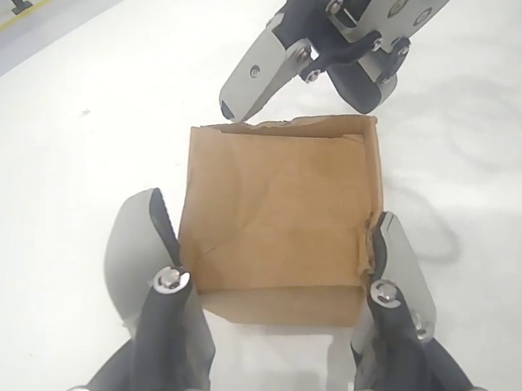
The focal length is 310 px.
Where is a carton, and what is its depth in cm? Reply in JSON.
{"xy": [282, 182], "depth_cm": 13.2}
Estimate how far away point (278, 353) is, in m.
0.178
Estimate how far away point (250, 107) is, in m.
0.156
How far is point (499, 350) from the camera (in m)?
0.163
